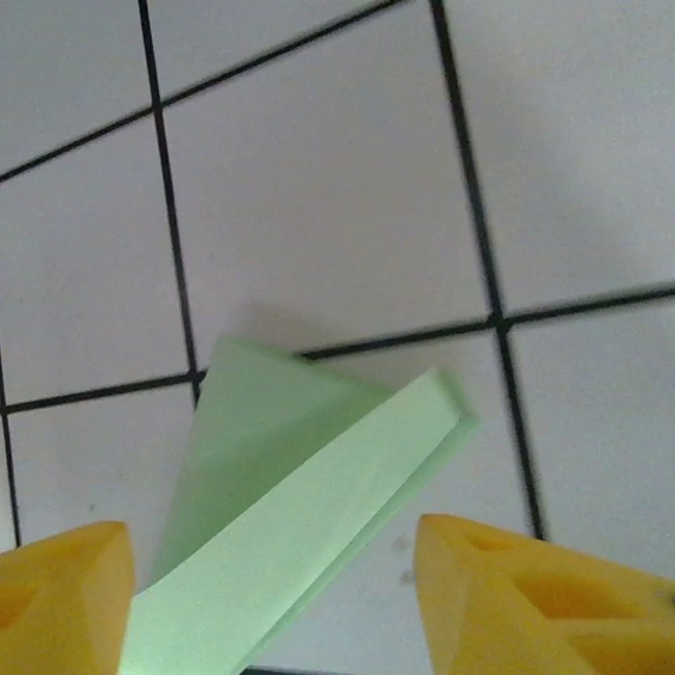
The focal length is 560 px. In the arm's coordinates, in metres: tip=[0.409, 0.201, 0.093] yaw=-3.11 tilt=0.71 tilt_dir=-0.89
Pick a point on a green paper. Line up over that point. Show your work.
Green paper: at (307, 456)
Where the gripper would land: (393, 478)
Gap right in the image ≈ -0.027 m
Gap up in the image ≈ 0.005 m
Image right, in the arm's axes = (cos(yaw), sin(yaw)) = (cos(-3.11), sin(-3.11)) = (-1.000, -0.032)
Image up, in the arm's axes = (-sin(yaw), cos(yaw)) = (0.032, -1.000)
Move = gap right × image right + gap up × image up = -0.027 × (-1.000, -0.032) + 0.005 × (0.032, -1.000) = (0.027, -0.004) m
New position = tip + move = (0.409, 0.201) + (0.027, -0.004) = (0.436, 0.197) m
Distance to move = √(0.027² + (-0.004)²) = 0.027 m
Already lined up (within 0.02 m)? 0.027 ≥ 0.02, so no
